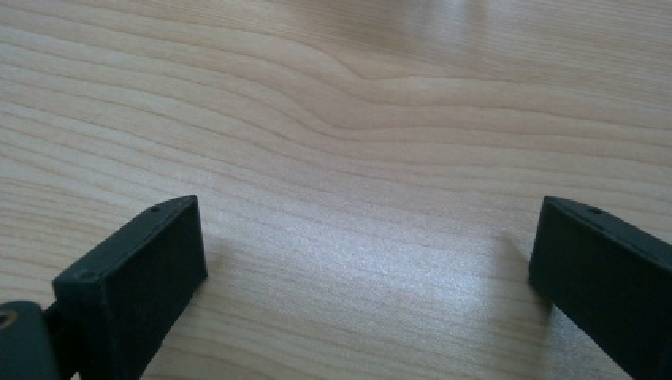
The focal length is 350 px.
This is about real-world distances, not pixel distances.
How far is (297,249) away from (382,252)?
0.081ft

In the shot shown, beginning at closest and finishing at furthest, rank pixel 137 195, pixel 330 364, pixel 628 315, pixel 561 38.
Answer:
pixel 628 315, pixel 330 364, pixel 137 195, pixel 561 38

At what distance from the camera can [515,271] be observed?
3.82 inches

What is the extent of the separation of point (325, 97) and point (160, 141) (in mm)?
59

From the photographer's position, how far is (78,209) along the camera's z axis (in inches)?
4.19

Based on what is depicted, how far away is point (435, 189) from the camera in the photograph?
10.9 cm

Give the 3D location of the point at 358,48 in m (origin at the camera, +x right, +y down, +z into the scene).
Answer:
(0.009, -0.056, 0.137)

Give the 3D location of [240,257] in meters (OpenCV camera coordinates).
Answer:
(-0.027, 0.020, 0.099)

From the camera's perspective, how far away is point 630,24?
142mm

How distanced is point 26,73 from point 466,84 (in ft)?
0.55

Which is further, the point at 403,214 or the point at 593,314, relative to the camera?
the point at 403,214

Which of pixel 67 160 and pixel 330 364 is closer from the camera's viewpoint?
pixel 330 364

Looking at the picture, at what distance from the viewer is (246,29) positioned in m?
0.14

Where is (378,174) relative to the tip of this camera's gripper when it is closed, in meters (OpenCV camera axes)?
(0.005, -0.011, -0.001)

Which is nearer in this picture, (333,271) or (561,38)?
(333,271)

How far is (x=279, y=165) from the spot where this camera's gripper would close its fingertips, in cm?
3.1

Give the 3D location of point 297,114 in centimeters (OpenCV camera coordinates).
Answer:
(-1.4, -2.6, 12.2)

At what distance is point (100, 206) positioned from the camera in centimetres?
10.7

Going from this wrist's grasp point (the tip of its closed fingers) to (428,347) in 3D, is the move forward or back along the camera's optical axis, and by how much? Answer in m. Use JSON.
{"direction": "back", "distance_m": 0.024}

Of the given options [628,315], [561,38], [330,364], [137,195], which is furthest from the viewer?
[561,38]

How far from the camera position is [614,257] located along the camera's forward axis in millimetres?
62

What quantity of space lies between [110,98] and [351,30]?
0.10m

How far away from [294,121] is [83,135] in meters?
0.07

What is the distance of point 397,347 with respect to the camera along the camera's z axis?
0.291ft

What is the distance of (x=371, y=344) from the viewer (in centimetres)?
8.9

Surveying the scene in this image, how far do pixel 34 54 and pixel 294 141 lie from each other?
0.11m

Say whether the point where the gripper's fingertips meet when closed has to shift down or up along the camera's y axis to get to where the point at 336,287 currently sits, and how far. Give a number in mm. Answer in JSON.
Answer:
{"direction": "down", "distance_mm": 21}
